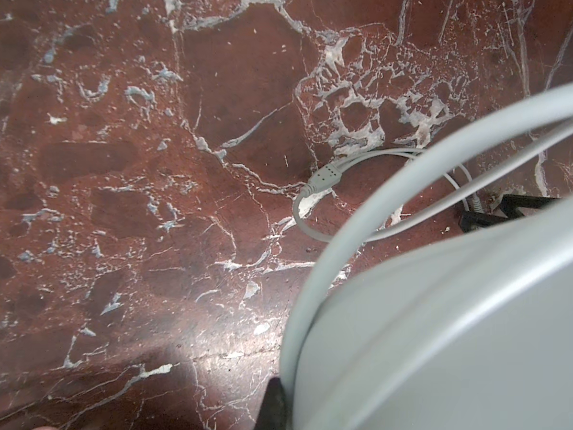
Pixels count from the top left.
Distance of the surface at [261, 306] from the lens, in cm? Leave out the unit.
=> 25.1
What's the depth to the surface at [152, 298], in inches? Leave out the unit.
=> 8.8
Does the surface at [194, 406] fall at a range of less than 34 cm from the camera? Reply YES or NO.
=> YES
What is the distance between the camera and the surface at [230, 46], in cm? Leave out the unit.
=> 21.4
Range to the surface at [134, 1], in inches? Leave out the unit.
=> 7.6
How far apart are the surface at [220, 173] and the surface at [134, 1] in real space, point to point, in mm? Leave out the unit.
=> 108
